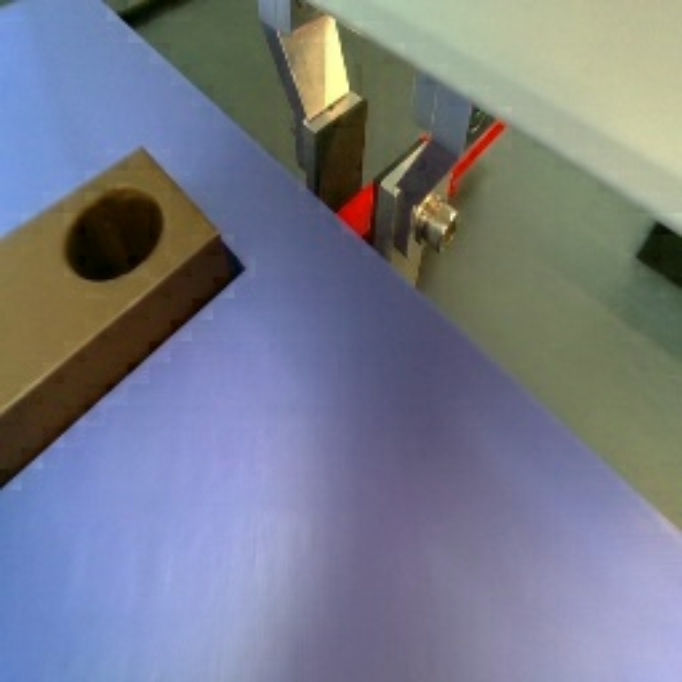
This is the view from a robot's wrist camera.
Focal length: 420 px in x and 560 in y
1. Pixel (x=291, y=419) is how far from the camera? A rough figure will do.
Around 8cm
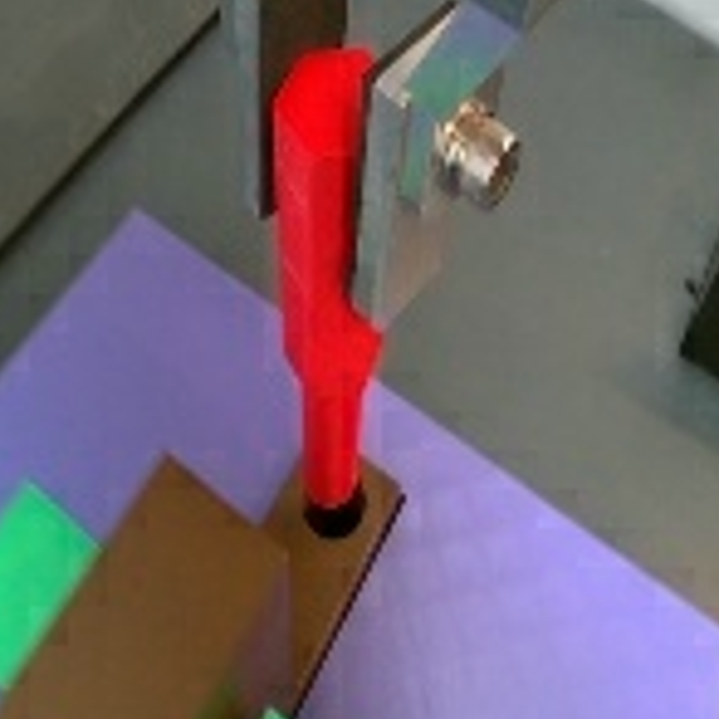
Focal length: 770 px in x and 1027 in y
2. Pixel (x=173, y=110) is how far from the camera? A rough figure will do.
Around 39cm
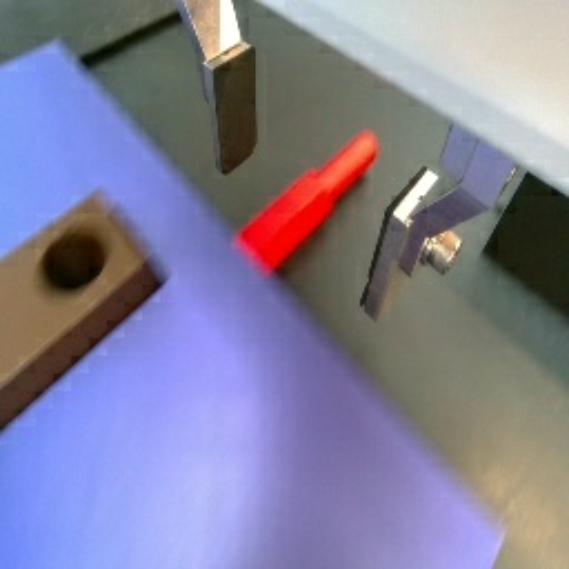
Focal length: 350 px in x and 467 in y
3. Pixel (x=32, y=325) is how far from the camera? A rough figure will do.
Around 9cm
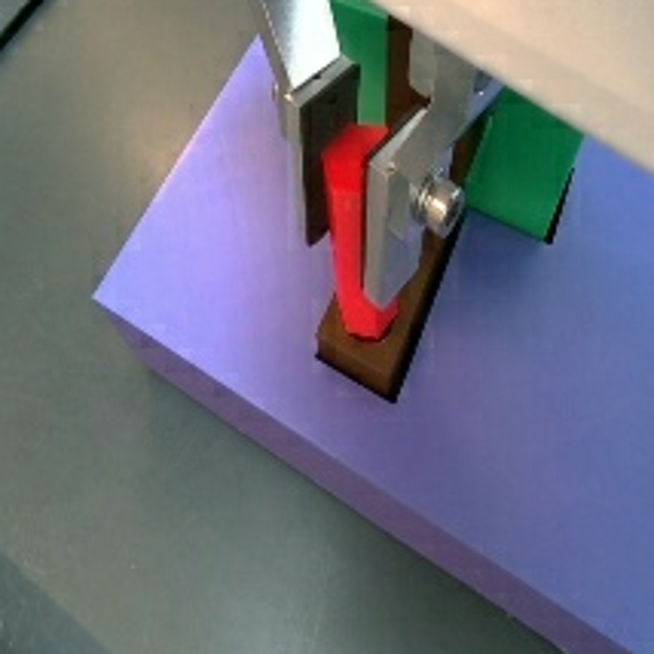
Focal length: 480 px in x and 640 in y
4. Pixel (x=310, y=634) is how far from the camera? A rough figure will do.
Around 20cm
